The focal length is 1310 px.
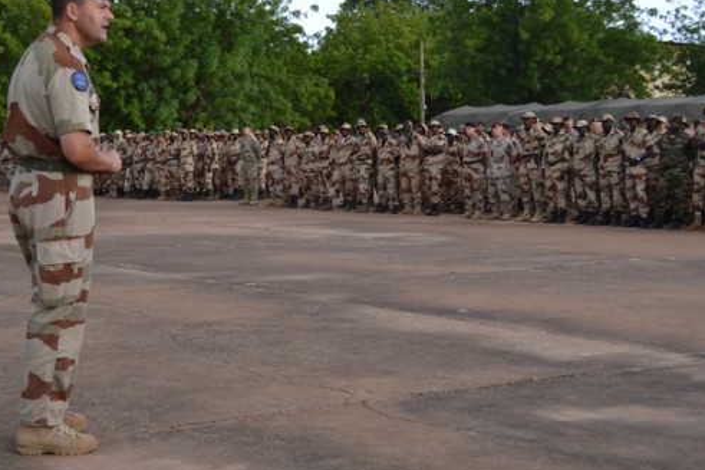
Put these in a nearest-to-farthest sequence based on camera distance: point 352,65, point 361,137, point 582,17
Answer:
point 361,137
point 582,17
point 352,65

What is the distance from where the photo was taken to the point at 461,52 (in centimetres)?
4764

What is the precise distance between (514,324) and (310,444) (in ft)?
12.3

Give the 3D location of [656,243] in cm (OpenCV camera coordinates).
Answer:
(381, 11, 1644)

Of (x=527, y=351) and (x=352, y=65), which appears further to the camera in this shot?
(x=352, y=65)

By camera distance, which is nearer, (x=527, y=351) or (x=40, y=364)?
(x=40, y=364)

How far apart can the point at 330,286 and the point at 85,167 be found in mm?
6351

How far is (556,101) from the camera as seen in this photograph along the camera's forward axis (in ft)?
156

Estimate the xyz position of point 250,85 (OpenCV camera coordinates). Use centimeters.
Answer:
(-408, -597, 5231)

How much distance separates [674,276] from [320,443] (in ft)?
24.3

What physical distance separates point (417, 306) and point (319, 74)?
5836 centimetres

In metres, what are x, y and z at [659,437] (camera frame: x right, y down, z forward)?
(1.25, 0.82, 5.34)

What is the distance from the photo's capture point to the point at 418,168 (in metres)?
25.1

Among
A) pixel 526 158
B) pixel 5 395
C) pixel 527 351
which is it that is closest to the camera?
pixel 5 395

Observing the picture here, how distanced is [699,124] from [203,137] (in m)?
16.8

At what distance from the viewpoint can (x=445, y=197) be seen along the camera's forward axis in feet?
84.3

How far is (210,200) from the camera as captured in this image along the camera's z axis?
1315 inches

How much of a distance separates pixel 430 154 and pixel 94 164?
20205mm

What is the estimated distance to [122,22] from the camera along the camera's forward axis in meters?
47.2

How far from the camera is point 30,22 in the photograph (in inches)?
1930

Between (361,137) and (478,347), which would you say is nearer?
(478,347)

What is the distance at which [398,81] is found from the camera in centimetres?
6767

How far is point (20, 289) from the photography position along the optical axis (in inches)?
442
